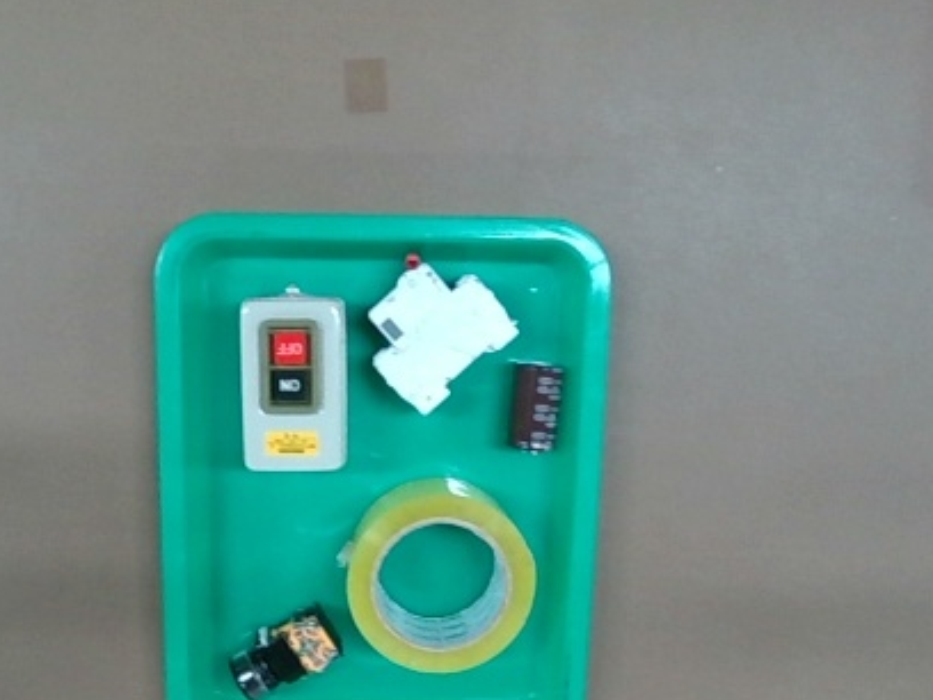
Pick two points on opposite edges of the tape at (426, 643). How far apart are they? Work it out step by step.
Physical span ≈ 11.0 cm
Edges: (371, 643), (502, 512)
Span in the image = √((502 − 371)² + (643 − 512)²) = 185 px
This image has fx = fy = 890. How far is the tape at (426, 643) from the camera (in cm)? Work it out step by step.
Distance from the camera = focal length × physical span ÷ span in the image = 890 × 11.0 ÷ 185 = 52.9 cm
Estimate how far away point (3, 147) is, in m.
0.52
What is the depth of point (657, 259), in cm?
53.4
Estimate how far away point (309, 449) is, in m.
0.51
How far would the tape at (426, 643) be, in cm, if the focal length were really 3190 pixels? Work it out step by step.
Distance from the camera = focal length × physical span ÷ span in the image = 3190 × 11.0 ÷ 185 = 189.7 cm
